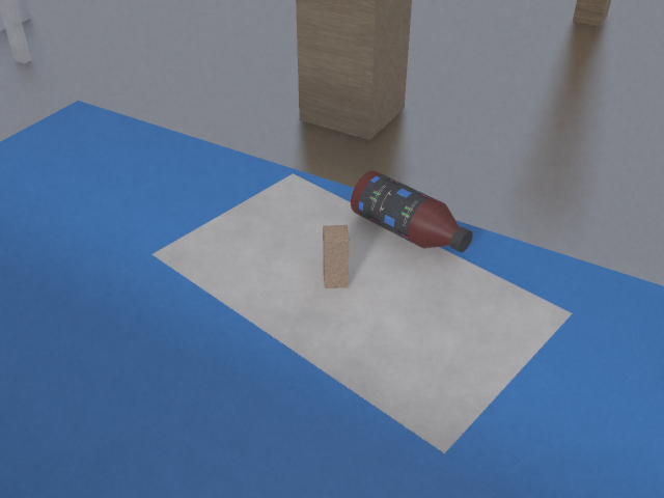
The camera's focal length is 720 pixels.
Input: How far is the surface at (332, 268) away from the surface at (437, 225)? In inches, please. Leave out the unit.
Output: 6
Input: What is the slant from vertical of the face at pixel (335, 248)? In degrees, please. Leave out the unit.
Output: 0
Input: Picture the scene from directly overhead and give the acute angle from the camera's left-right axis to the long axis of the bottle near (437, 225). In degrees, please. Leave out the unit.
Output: 42
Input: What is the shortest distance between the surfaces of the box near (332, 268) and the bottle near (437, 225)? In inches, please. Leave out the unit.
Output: 3
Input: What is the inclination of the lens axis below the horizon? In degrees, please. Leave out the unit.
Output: 38
